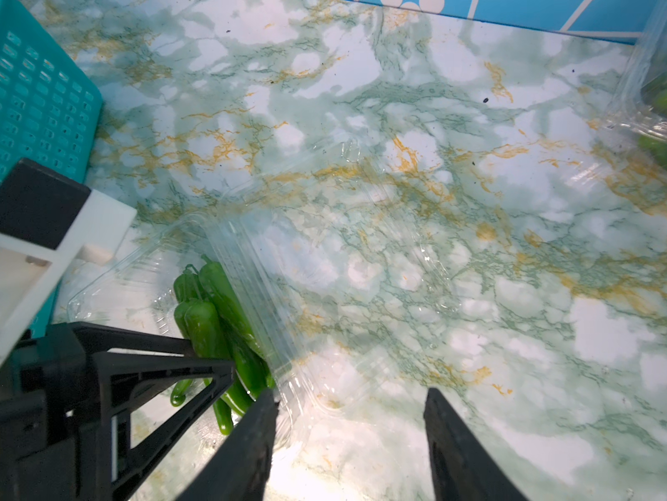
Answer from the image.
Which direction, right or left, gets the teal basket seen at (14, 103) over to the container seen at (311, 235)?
Right

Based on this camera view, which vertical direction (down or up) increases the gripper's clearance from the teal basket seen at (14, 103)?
Down

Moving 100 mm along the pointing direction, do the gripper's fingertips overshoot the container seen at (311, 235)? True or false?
False

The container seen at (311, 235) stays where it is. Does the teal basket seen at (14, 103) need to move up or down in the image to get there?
Down

